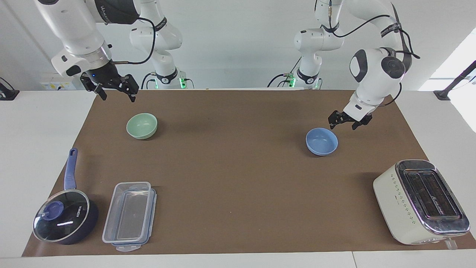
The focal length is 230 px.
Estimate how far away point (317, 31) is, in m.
1.112
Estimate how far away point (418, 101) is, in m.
1.243
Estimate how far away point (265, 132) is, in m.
1.084
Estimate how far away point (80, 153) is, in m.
0.987
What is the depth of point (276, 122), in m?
1.126
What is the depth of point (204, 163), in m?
0.986
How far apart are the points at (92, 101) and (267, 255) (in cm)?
110.0
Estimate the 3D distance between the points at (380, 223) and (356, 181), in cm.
17.2
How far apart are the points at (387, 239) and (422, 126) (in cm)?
64.5
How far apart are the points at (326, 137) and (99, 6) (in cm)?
94.1
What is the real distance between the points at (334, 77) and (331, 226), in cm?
151.9
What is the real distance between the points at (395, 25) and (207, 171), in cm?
84.6
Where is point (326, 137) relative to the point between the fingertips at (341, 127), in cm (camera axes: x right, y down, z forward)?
-2.1, 4.3, 11.1
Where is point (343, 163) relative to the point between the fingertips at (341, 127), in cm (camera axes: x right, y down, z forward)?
3.4, 15.5, 6.0
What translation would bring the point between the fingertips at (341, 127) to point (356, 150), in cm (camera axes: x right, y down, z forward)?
11.3, 10.2, 10.4
